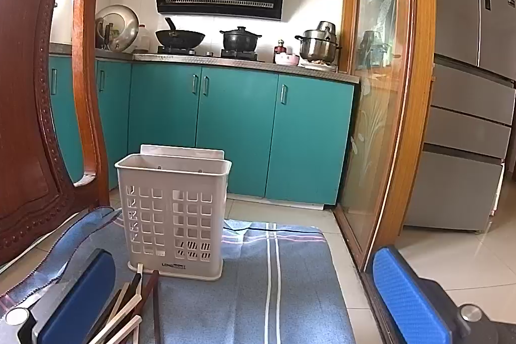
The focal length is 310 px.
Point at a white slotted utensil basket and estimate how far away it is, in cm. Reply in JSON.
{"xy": [176, 218], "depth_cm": 37.8}
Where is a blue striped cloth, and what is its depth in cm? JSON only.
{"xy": [281, 318], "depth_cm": 32.9}
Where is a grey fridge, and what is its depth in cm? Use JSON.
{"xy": [471, 87], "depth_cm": 132.2}
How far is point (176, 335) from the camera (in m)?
0.292
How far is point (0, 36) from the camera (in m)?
0.256
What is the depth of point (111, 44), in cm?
155.5
